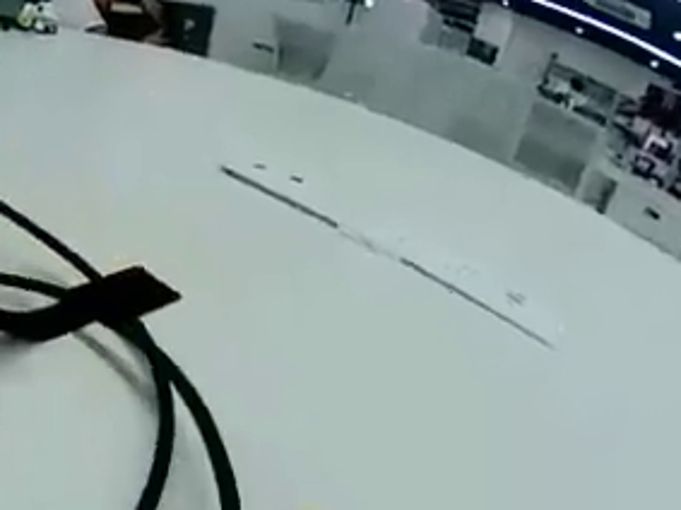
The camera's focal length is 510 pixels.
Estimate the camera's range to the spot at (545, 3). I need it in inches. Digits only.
220.4
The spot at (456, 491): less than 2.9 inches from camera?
No
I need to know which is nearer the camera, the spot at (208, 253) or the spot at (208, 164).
spot at (208, 253)
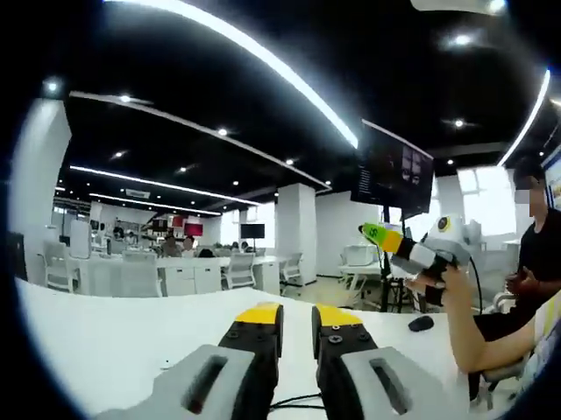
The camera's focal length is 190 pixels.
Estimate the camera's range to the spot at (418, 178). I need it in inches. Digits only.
31.5
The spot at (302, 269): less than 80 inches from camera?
No
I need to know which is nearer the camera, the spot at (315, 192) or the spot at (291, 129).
spot at (291, 129)
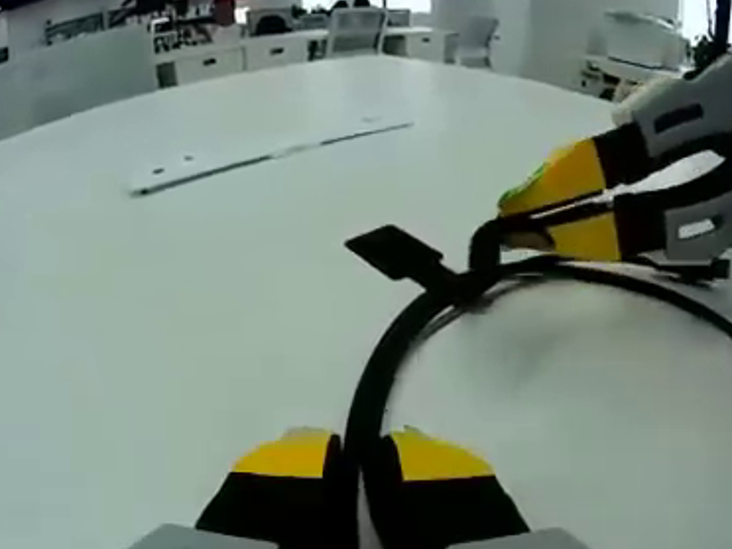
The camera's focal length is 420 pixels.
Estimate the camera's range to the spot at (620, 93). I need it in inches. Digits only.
63.2
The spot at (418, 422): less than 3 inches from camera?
No
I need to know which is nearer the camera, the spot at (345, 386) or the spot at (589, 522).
spot at (589, 522)
